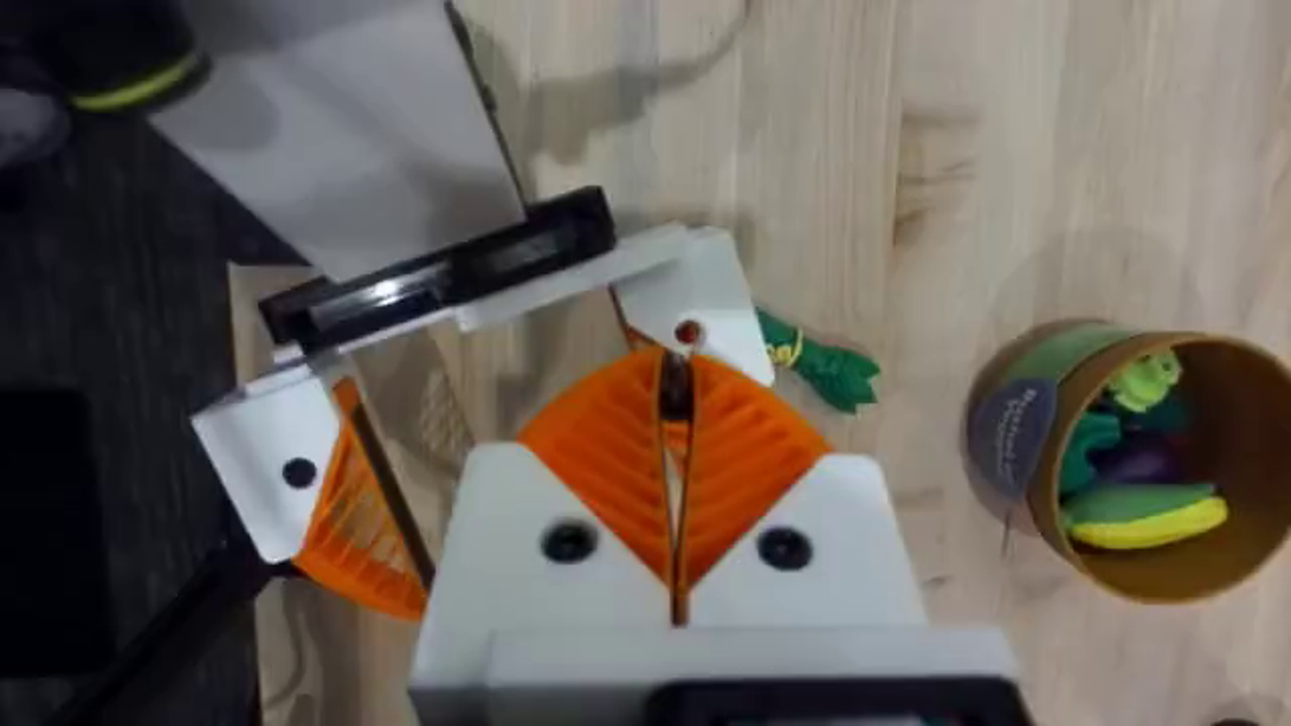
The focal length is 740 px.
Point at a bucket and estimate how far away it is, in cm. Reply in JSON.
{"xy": [1055, 372], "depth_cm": 37.4}
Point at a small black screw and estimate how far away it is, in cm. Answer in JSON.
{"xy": [781, 543], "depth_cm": 14.4}
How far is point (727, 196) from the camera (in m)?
0.405
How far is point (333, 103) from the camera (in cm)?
14.4
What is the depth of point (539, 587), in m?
0.128
